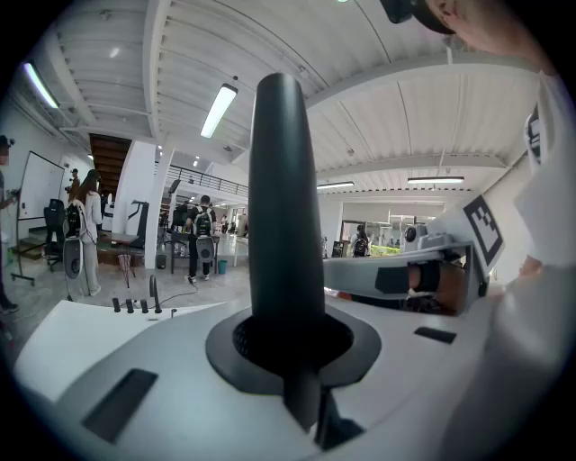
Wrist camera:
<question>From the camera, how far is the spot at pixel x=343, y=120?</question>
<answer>155 cm</answer>
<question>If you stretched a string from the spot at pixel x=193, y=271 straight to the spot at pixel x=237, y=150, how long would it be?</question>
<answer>270 cm</answer>
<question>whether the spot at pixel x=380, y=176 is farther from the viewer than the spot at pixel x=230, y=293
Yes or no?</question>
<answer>Yes</answer>
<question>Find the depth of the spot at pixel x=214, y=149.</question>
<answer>272 cm</answer>
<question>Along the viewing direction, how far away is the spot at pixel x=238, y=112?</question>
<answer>161 cm</answer>
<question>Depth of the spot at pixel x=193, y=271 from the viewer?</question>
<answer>210 cm</answer>
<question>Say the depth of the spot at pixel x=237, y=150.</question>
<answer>279 cm</answer>
